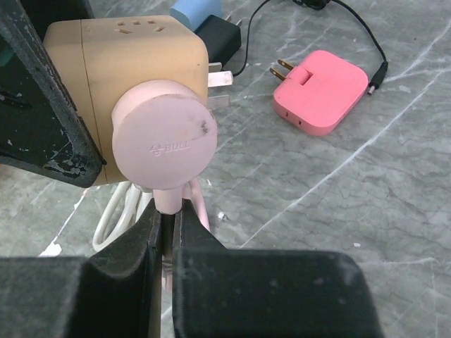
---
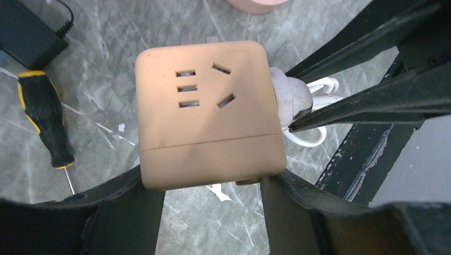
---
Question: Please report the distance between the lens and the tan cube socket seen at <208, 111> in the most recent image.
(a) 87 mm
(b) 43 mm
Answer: (a) 87 mm

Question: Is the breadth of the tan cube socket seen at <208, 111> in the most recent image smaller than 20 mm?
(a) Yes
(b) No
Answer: (b) No

